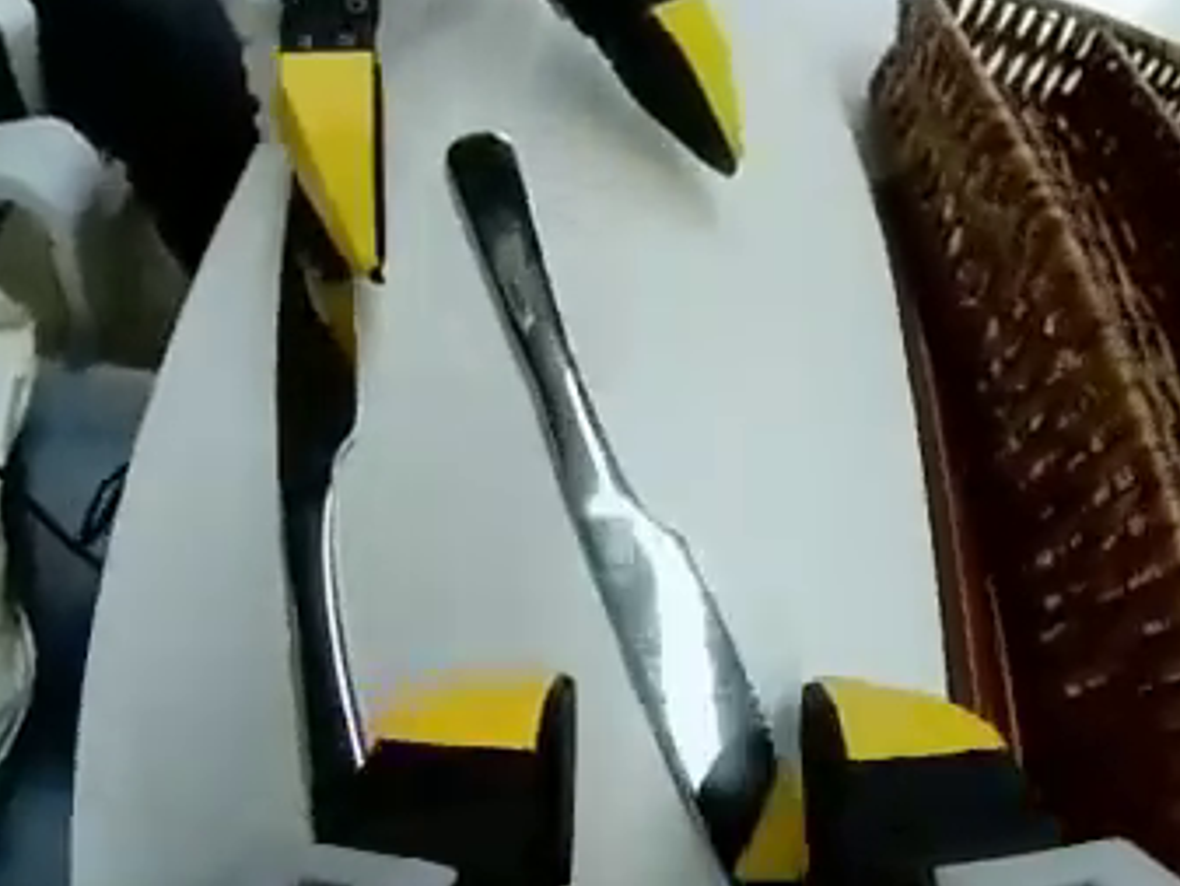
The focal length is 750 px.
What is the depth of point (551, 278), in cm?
17.6
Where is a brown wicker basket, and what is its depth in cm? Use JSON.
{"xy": [1090, 187], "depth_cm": 22.7}
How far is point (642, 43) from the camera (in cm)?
18.0
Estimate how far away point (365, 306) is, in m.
0.16
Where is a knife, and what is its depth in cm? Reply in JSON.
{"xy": [691, 684], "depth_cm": 12.7}
